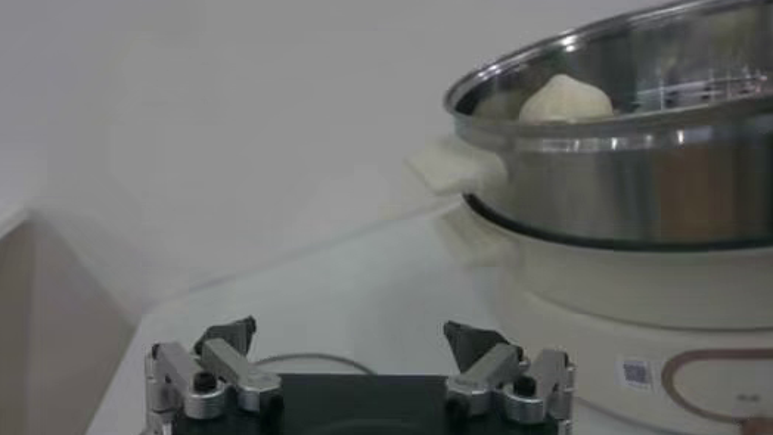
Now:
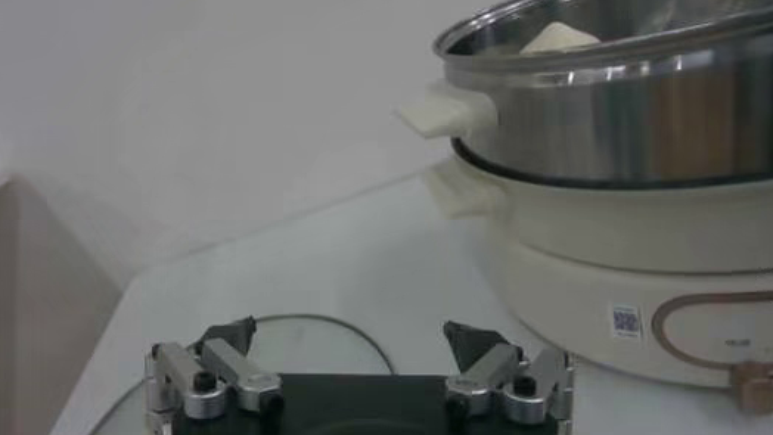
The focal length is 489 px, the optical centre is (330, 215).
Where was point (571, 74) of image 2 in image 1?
[577, 142]
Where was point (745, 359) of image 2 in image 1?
[756, 413]
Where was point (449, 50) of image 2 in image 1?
[458, 106]
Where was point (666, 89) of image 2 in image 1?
[669, 160]
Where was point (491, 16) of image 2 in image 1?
[498, 68]
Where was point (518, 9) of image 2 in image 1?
[524, 60]
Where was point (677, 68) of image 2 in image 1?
[679, 141]
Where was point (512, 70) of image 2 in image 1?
[520, 134]
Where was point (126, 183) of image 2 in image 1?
[140, 219]
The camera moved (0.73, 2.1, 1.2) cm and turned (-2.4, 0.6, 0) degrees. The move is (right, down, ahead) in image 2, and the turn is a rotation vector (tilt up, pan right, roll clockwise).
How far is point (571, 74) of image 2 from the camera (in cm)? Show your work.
In image 1: (577, 142)
Lens distortion: small
Without the rotation = (577, 142) rotated by (2.4, -0.6, 0) degrees = (572, 121)
Parallax in y = 121 − 74 = 47 px
Pixels from centre = 121 − 215 = -94 px
Depth = (focal length × move down − pixels from centre × move ahead) ÷ parallax = (489 × 2.1 − (-94) × 1.2) ÷ 47 = (1026.9 − (-112.8)) ÷ 47 = 1139.7 ÷ 47 = 24.2 cm
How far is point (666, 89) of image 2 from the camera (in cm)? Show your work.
In image 1: (669, 160)
Lens distortion: small
Without the rotation = (669, 160) rotated by (2.4, -0.6, 0) degrees = (663, 140)
Parallax in y = 140 − 89 = 51 px
Pixels from centre = 140 − 215 = -75 px
Depth = (focal length × move down − pixels from centre × move ahead) ÷ parallax = (489 × 2.1 − (-75) × 1.2) ÷ 51 = (1026.9 − (-90)) ÷ 51 = 1116.9 ÷ 51 = 21.9 cm
